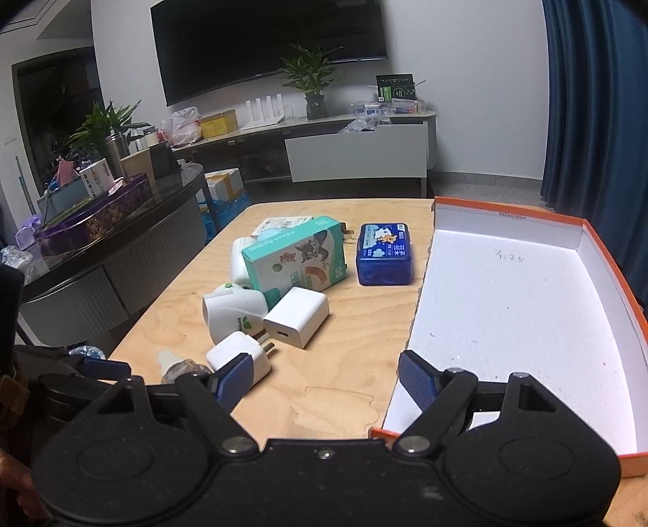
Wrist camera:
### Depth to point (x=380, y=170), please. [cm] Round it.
Estimated at 118 cm.

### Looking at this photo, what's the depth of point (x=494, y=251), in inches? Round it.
The depth is 13 in.

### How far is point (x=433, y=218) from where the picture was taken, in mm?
Roughly 428 mm.

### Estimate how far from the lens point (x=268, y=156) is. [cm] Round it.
I'd say 141 cm.

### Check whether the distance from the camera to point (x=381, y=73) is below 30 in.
No.

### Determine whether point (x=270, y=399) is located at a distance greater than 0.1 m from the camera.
Yes.

